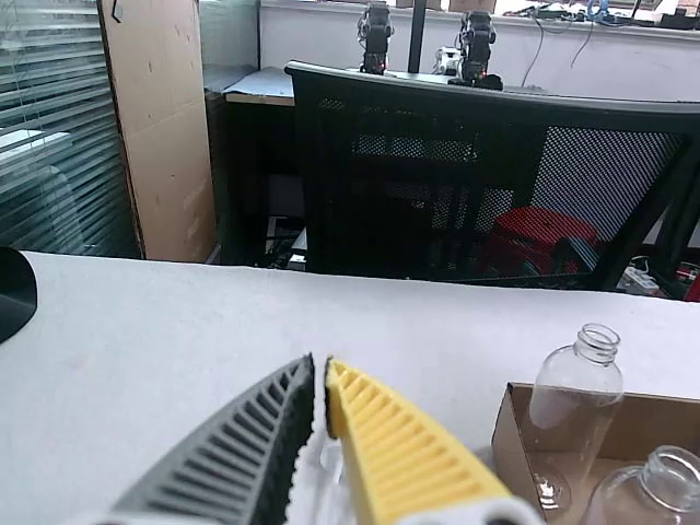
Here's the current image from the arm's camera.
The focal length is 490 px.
From this vantage point, how far off is the spot at pixel [245, 275]? I need it in m. Round it.
Answer: 0.56
1 meter: is the spot at pixel [308, 123] farther than that from the camera? (Y/N)
Answer: N
Looking at this photo, what's the depth of the bottle at [574, 416]? I need it in m. Round it.
Answer: 0.29
From the camera, how far is the black chair at [481, 176]? I need it in m. Round it.
Answer: 0.76
What's the camera depth reading for the spot at pixel [571, 32]? I need it in m. Round it.
Answer: 2.03
What's the distance to the spot at pixel [69, 295] from the camera position? I need it in m. Round it.
Answer: 0.52
